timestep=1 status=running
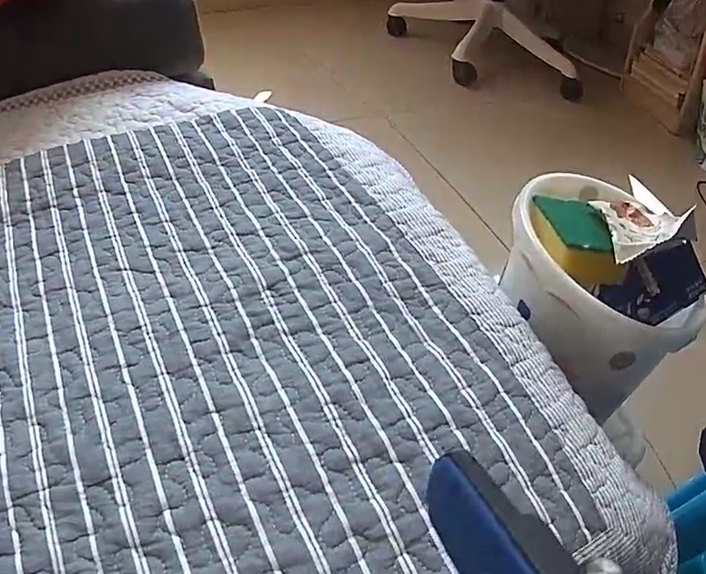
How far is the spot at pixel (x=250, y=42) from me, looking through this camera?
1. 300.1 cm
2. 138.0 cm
2
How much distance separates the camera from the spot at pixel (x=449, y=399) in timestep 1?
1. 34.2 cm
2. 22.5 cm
1
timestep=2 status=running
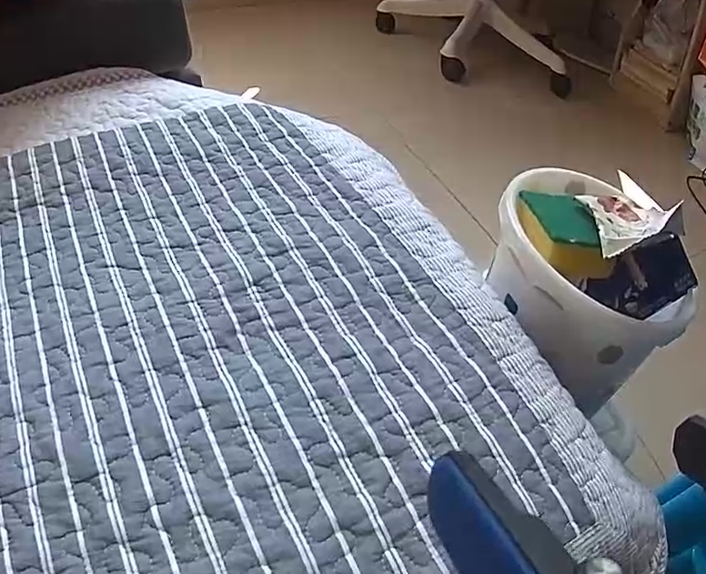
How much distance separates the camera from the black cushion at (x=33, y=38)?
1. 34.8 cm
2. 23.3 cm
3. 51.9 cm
3
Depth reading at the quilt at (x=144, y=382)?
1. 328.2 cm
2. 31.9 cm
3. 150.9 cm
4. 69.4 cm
2
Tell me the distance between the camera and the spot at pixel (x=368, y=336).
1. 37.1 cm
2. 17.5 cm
1
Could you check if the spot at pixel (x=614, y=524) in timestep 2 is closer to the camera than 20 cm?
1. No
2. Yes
1
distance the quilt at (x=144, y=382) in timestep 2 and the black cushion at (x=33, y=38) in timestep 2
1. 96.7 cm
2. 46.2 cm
2
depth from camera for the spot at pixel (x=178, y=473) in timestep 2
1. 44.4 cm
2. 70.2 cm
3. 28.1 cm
3
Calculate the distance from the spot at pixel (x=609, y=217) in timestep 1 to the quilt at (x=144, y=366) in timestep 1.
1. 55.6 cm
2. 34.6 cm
2
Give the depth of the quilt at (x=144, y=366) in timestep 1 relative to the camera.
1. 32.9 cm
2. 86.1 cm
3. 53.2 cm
1
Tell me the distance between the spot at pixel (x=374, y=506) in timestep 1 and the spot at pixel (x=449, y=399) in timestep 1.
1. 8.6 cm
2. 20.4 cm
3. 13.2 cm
1
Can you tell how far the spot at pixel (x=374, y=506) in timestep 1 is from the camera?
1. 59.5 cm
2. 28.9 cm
2
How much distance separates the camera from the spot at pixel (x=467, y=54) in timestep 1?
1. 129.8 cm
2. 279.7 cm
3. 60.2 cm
1
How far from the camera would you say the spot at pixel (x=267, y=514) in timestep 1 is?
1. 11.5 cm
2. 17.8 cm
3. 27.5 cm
3
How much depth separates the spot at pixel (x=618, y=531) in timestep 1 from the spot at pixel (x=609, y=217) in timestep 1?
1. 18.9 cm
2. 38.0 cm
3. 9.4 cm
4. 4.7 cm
3
